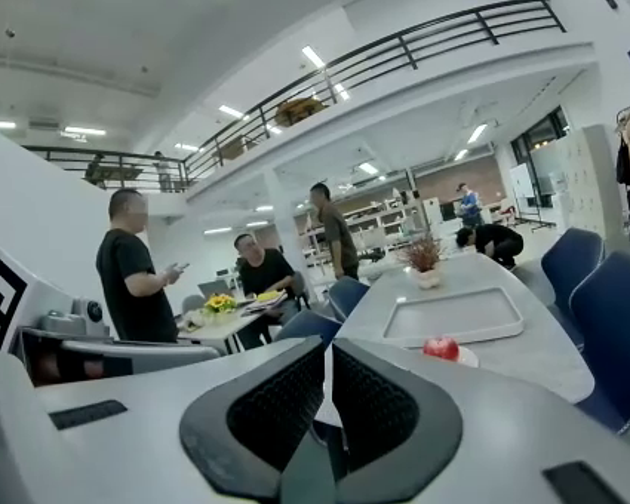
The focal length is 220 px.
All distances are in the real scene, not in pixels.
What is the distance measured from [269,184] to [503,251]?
3402 mm

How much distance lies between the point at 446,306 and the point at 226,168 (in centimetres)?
403.4

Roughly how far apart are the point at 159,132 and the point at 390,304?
7.226 m

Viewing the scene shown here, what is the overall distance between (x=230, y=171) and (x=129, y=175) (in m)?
2.438

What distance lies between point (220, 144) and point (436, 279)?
466.1cm

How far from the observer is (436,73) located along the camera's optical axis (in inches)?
80.93

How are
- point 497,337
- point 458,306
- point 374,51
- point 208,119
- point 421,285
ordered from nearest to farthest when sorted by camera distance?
point 497,337
point 458,306
point 421,285
point 374,51
point 208,119

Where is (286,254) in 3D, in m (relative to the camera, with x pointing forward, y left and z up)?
(3.585, 0.451, -0.039)

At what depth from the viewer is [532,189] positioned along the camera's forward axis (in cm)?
363.3

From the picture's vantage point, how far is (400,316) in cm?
74.1

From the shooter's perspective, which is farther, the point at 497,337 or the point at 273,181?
the point at 273,181

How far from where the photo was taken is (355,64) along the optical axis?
8.708ft

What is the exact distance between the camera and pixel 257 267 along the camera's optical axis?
6.620ft

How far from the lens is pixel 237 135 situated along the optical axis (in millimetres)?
4045

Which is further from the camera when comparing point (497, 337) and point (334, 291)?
point (334, 291)

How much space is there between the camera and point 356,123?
272.3 centimetres

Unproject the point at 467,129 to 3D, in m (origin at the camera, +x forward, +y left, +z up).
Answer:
(3.708, -3.211, 2.523)

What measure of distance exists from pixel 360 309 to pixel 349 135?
2791mm

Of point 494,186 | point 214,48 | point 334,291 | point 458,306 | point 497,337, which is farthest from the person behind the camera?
point 494,186

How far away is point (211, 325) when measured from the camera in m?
1.252

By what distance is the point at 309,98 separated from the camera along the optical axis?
3.178 metres

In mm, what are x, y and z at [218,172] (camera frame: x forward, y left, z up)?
(3822, 1798, 1440)

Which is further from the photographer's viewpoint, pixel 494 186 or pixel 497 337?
pixel 494 186
